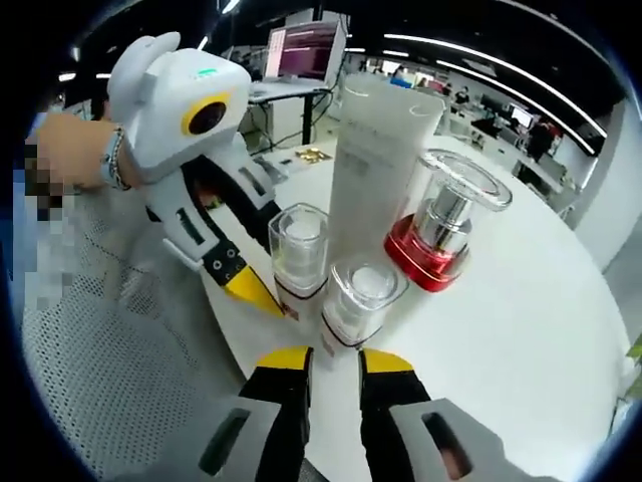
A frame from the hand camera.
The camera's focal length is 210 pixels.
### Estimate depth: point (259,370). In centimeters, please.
7.5

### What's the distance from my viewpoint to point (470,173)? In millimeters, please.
68

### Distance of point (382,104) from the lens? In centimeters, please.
7.8

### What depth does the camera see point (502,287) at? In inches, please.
9.6

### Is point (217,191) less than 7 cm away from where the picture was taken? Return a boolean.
false

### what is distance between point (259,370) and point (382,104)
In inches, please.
5.0

